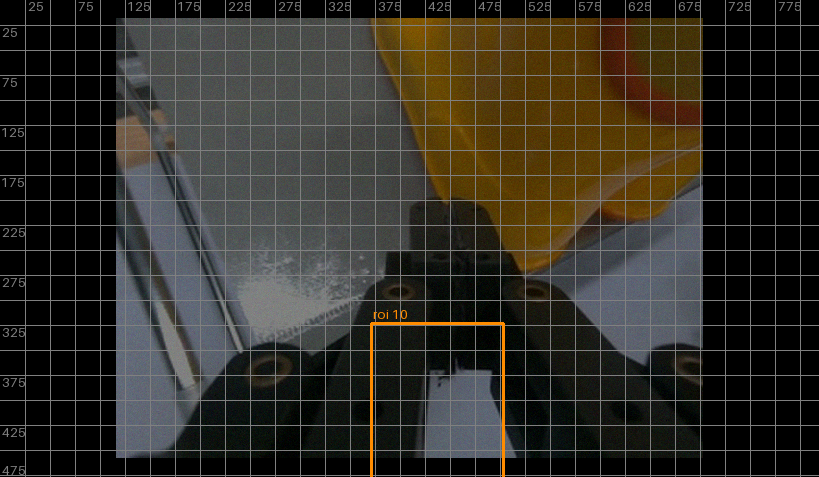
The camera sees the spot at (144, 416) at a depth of 11.8 inches.
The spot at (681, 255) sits 17.8 inches from the camera.
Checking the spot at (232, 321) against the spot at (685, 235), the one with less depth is the spot at (232, 321).
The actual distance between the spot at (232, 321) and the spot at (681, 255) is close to 18.9 inches.
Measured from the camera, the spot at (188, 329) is 12.5 inches away.
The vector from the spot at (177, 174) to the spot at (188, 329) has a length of 5.4 inches.
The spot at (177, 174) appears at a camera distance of 14.0 inches.
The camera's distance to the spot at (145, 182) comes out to 13.6 inches.
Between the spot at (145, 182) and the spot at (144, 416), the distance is 7.5 inches.
